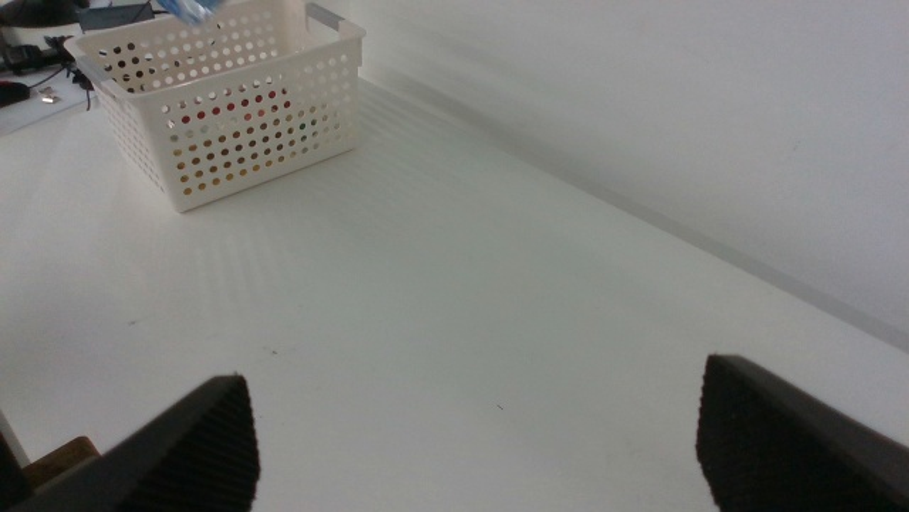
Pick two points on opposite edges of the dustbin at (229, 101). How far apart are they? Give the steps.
Physical size ≈ 26.4 cm
Endpoints: (112, 127), (358, 74)
Size in pixels = √((358 - 112)² + (127 - 74)²) = 252 px
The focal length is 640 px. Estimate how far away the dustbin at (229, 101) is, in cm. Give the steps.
Depth = focal length · physical size / size in pixels = 640 · 26.4 / 252 = 67.0 cm
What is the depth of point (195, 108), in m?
0.62
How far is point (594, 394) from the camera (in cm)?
50.3
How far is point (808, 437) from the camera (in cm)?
9.0
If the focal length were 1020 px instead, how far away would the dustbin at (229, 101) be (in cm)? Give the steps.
Depth = focal length · physical size / size in pixels = 1020 · 26.4 / 252 = 106.9 cm
